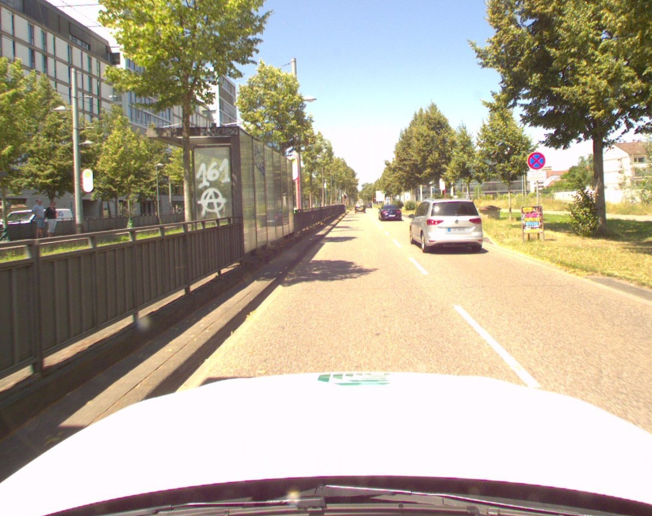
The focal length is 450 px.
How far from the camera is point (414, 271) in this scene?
10.1 meters

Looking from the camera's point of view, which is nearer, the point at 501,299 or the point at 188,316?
the point at 188,316

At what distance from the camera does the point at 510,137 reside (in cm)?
2541

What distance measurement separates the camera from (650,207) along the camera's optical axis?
2717 cm

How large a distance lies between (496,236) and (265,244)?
35.2 feet

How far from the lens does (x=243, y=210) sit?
10005 millimetres

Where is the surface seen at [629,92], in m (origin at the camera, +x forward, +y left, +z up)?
(13.79, -10.00, 5.33)

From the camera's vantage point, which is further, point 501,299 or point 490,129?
point 490,129

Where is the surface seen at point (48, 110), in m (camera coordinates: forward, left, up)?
(19.36, 11.91, 6.32)

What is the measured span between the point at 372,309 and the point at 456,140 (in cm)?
3295

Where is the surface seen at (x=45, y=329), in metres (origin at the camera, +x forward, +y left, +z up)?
(3.54, 2.07, -0.50)

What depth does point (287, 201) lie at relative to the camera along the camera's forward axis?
1505 cm

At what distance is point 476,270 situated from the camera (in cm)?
1019

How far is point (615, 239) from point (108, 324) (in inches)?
655

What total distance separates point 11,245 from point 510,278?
8.21 m

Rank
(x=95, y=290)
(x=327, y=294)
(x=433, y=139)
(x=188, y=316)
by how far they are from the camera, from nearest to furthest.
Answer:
(x=95, y=290)
(x=188, y=316)
(x=327, y=294)
(x=433, y=139)

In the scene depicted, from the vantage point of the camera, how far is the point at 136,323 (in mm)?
4932

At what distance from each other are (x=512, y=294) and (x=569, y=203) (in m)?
12.9

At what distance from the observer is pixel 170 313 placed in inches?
211

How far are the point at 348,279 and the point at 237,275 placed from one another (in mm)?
2320

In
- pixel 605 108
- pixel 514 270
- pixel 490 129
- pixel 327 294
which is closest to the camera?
pixel 327 294

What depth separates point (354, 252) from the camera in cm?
1448
